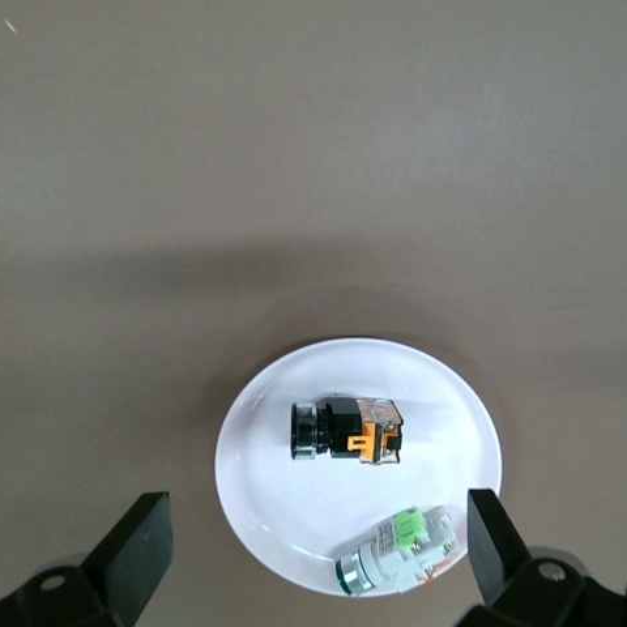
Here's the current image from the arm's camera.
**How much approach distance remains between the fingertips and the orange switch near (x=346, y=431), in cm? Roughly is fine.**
approx. 13 cm

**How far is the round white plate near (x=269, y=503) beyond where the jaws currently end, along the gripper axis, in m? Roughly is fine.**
approx. 0.17 m

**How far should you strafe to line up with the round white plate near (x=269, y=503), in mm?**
44 mm to the left

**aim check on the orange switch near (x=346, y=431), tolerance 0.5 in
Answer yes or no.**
no

